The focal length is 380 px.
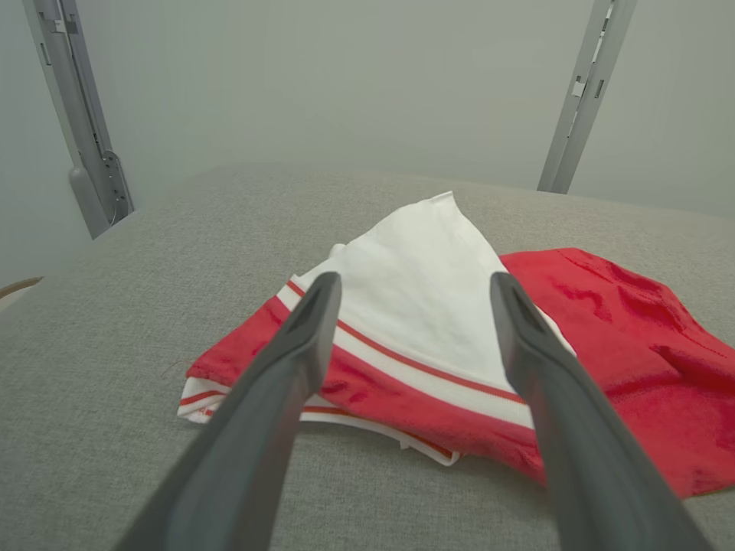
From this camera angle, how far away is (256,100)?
0.779 meters

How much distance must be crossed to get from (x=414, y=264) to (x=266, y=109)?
27.78 inches

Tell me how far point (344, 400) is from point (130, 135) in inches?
35.81

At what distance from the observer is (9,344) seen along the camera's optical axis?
0.841ft

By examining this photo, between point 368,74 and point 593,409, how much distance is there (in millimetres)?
788

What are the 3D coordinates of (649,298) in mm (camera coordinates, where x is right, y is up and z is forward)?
(211, -17, 260)

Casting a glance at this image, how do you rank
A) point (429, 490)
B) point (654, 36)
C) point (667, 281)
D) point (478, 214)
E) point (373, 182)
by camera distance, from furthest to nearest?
point (654, 36)
point (373, 182)
point (478, 214)
point (667, 281)
point (429, 490)

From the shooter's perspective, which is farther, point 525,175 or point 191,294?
point 525,175

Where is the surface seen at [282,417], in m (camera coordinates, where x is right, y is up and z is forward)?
(-0.016, -0.026, 0.072)

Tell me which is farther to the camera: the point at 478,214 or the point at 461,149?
the point at 461,149

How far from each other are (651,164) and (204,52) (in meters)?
0.967

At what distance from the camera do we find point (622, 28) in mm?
630

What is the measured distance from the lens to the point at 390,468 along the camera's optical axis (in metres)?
0.201

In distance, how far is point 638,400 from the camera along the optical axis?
216mm

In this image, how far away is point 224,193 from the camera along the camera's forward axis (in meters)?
0.444

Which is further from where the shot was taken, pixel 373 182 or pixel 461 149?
pixel 461 149

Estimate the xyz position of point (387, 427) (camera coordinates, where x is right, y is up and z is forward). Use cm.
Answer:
(1.1, -8.3, 20.6)

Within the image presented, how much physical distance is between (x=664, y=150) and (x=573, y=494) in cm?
96.8

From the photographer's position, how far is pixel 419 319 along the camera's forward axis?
0.205 m

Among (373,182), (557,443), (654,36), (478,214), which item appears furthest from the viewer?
(654,36)

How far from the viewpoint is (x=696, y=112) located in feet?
2.258

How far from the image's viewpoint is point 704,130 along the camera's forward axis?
70.5cm

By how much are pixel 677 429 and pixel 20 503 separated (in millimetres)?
352
